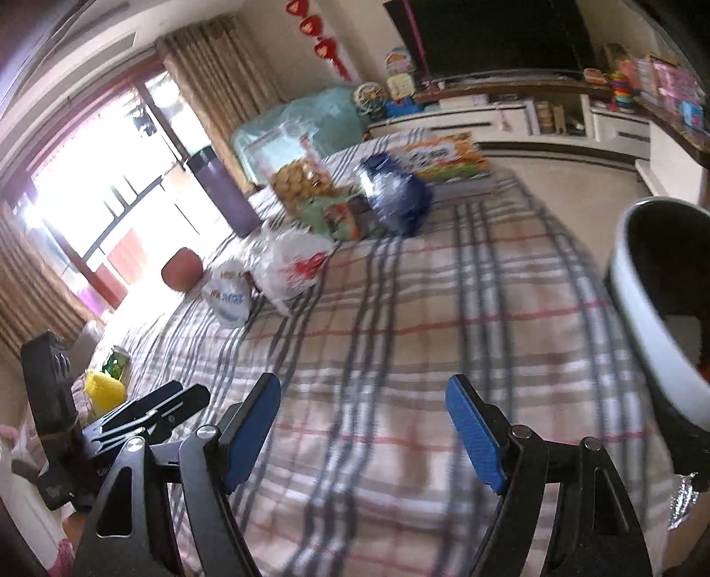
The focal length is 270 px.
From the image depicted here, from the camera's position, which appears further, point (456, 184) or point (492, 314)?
point (456, 184)

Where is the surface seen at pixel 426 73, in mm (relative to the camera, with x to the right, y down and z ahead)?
(420, -1469, 1241)

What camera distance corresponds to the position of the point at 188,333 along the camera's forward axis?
318mm

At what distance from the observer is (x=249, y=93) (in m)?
1.82

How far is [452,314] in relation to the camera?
16.4 cm

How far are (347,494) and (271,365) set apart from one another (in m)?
0.12

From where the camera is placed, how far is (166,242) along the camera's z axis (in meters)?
2.67

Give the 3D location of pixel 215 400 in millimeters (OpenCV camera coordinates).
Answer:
(-133, 88, 215)

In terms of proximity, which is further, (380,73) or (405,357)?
(380,73)

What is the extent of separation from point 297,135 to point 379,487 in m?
0.41

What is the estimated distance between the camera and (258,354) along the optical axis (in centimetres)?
22.7

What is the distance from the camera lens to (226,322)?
10.12 inches

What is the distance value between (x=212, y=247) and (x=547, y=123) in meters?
1.69

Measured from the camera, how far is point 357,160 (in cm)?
49.1

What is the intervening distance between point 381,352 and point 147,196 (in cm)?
355.3

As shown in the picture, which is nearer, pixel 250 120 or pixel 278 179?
pixel 278 179

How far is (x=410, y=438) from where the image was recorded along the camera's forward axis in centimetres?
12.9
